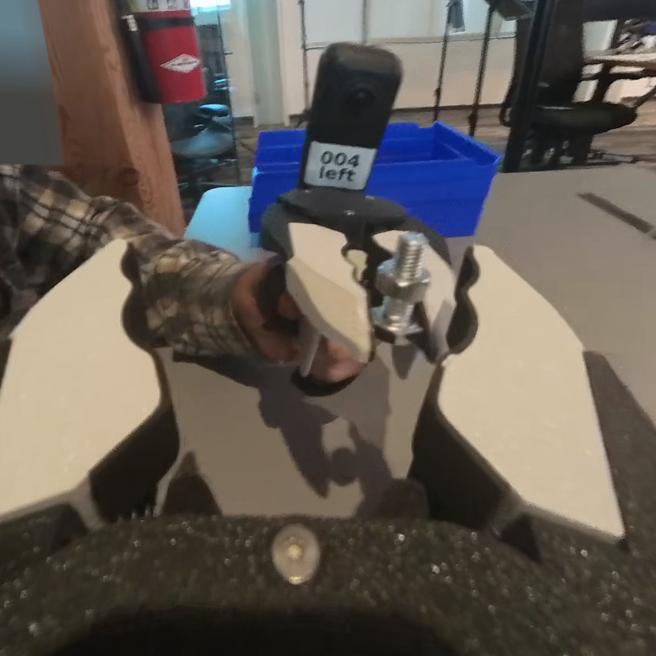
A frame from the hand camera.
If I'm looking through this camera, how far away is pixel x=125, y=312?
89 mm.
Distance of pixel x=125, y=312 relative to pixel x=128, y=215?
It comes to 333 mm.
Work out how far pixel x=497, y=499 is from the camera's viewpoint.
That's 67 mm.
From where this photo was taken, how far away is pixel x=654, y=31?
Pixel x=654, y=31 sits about 3342 mm away.
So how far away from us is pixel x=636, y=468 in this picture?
It's 71 mm away.
